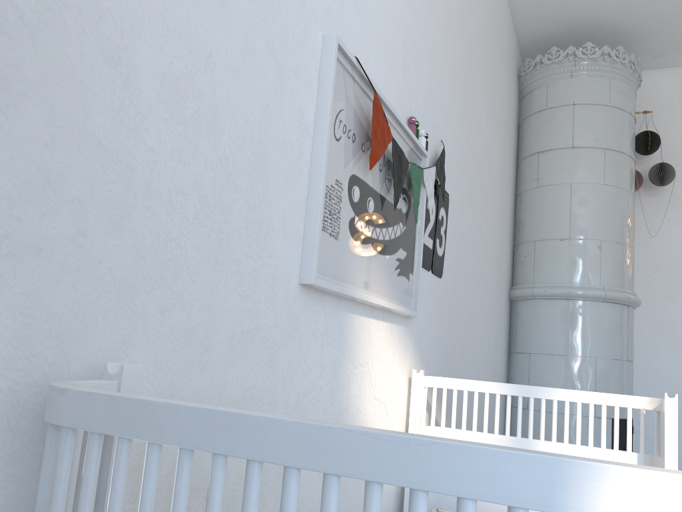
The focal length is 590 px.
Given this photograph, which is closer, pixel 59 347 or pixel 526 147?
pixel 59 347

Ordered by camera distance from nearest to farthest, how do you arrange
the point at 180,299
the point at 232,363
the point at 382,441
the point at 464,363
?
the point at 382,441
the point at 180,299
the point at 232,363
the point at 464,363

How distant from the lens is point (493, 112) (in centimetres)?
299

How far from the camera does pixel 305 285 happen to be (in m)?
1.10

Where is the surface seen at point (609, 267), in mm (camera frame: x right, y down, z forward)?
(1522, 35, 3344)

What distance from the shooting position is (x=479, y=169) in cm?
269

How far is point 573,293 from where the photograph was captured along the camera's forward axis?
3291mm

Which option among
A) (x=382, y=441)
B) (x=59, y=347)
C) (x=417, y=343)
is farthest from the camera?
(x=417, y=343)

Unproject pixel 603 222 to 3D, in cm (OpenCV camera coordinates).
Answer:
(150, -22, 338)

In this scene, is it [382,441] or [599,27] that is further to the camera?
[599,27]

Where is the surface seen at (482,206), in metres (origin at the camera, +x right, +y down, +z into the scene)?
(0.66, -0.25, 2.76)

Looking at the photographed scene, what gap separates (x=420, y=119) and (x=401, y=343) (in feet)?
2.22

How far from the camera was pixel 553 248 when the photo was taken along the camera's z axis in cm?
342

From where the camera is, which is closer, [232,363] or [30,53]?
[30,53]

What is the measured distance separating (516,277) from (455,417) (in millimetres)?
2087

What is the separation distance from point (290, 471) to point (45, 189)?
379 mm

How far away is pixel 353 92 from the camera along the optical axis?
125 centimetres

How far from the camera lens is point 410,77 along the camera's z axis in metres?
1.69

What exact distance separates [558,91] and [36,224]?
3.54 m

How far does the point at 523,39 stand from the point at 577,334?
1.89 m

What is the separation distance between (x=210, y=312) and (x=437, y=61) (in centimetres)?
144

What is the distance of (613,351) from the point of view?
328 cm

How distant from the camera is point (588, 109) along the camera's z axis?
137 inches
